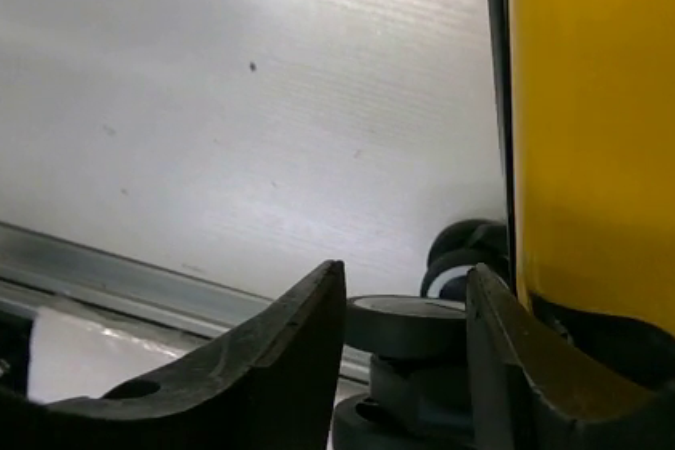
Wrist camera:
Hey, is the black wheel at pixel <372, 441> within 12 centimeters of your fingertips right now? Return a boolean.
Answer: True
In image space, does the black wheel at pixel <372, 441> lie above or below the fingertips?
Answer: Below
